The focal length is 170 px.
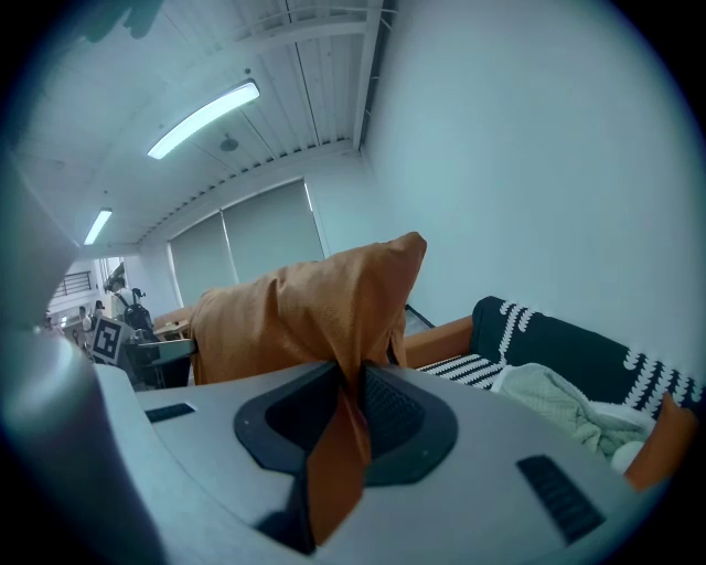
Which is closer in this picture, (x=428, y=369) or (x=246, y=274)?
(x=428, y=369)

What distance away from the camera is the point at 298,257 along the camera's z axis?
2.656 m

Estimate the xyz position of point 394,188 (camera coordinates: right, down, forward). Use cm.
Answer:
(47.8, -106.9, 175.4)

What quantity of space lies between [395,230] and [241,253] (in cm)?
258.1

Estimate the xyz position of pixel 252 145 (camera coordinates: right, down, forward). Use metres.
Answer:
(-1.347, -1.816, 1.665)

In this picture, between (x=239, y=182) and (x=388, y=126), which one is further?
(x=239, y=182)

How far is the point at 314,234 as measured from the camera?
2.604m

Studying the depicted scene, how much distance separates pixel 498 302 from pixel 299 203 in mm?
2797

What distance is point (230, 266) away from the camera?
262.3 centimetres

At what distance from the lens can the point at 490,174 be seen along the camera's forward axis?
0.590 metres

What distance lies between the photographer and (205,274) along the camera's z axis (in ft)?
8.543

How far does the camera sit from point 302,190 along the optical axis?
2.488m

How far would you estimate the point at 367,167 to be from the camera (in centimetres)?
231.5

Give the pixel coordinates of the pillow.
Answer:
(321, 313)

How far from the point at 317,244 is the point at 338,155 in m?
1.500

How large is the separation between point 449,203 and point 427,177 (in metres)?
0.318

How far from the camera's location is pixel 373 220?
246.5 cm
